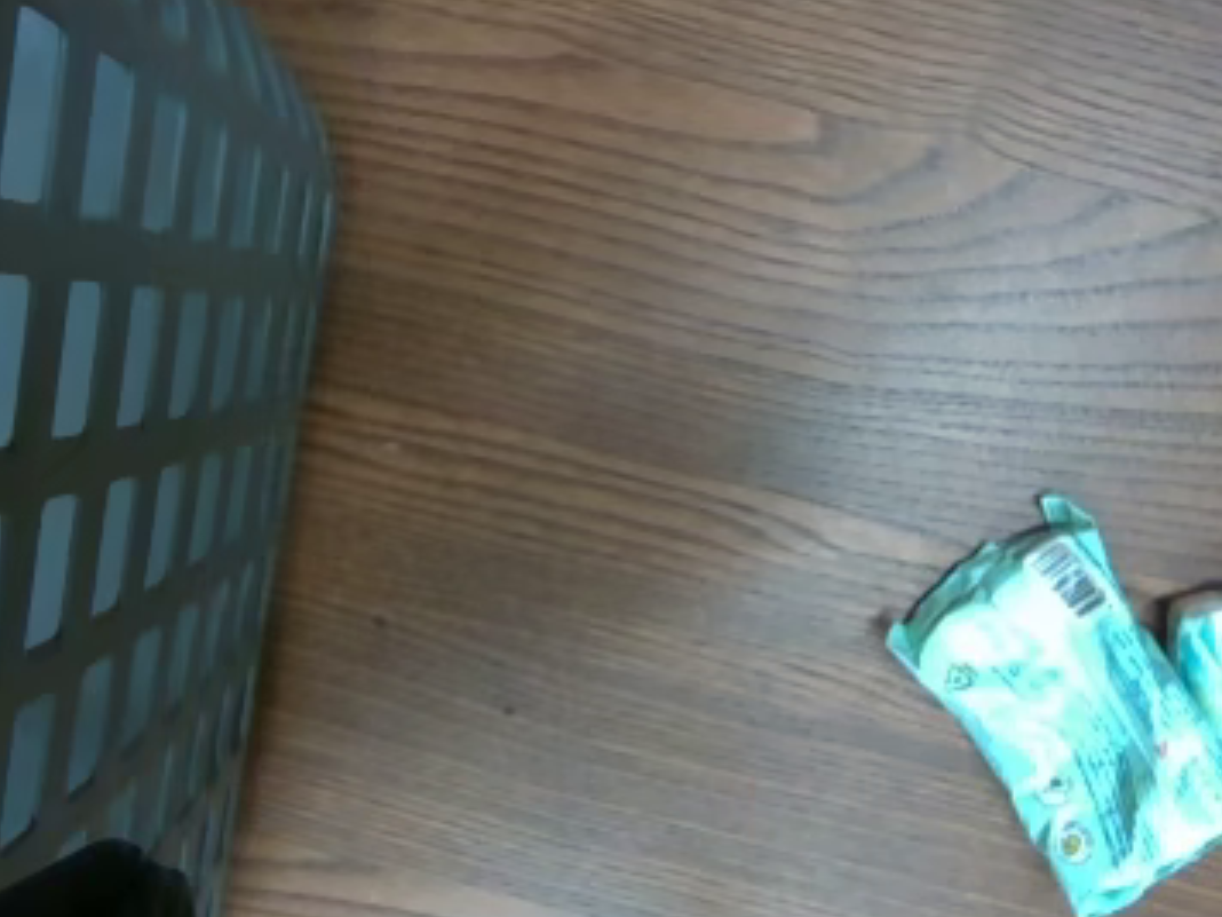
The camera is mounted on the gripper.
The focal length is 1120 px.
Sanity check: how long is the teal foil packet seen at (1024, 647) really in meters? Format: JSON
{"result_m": 0.116}

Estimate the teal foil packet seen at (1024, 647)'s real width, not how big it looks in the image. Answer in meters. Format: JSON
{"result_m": 0.064}

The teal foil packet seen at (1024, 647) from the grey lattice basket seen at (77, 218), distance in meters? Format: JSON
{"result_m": 0.286}

